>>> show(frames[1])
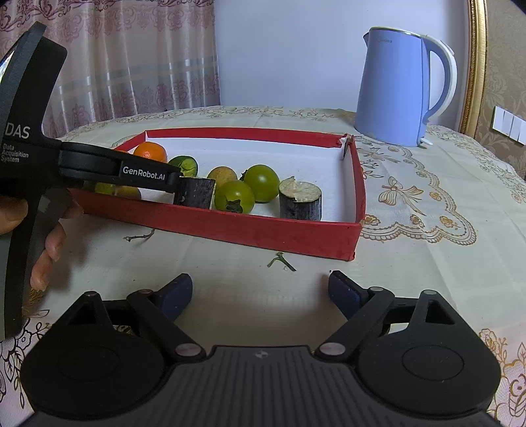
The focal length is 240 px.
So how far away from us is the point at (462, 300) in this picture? about 133 mm
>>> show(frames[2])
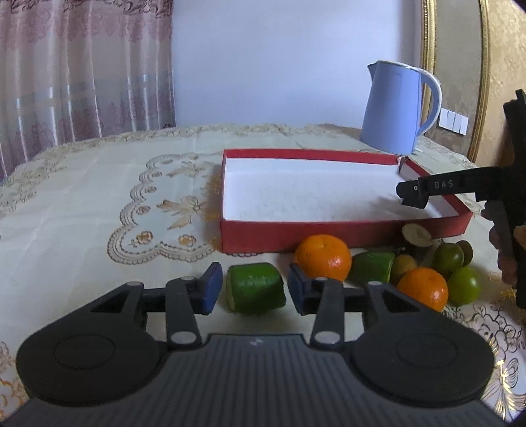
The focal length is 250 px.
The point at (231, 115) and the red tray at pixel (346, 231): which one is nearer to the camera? the red tray at pixel (346, 231)
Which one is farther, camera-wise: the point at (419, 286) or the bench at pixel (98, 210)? the bench at pixel (98, 210)
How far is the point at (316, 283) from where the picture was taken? about 105 mm
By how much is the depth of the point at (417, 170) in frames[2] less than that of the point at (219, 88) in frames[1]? 913 mm
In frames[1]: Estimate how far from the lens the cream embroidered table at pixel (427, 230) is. about 202 mm
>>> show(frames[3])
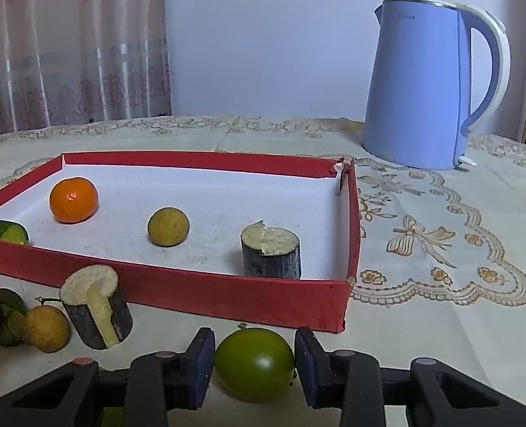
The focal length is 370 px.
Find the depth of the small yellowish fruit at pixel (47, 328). about 166 mm
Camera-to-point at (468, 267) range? about 254 mm
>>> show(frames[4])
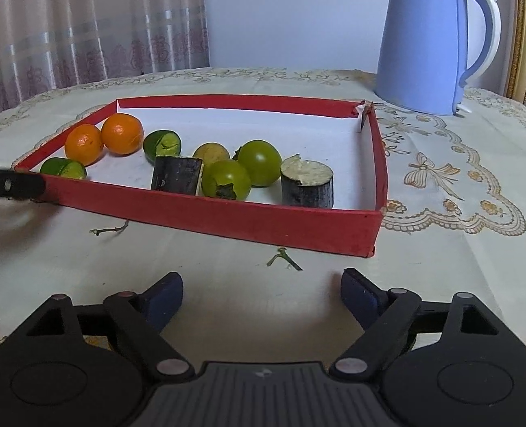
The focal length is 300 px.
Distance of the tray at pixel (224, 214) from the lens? about 178 mm
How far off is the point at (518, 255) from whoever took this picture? about 167 mm
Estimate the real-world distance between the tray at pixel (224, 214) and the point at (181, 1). about 1338 mm
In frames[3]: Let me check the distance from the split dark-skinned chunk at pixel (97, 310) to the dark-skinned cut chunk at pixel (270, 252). about 101 mm
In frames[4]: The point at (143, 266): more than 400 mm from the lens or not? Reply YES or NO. NO
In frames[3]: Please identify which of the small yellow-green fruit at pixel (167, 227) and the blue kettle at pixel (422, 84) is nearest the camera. the small yellow-green fruit
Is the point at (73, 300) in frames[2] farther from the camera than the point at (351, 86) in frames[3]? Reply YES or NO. NO
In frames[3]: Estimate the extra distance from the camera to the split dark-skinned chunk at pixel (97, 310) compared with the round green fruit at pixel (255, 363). about 42 mm
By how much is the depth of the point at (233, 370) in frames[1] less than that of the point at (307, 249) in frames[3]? 221 mm
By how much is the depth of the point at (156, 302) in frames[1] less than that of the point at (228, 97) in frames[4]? 237 mm
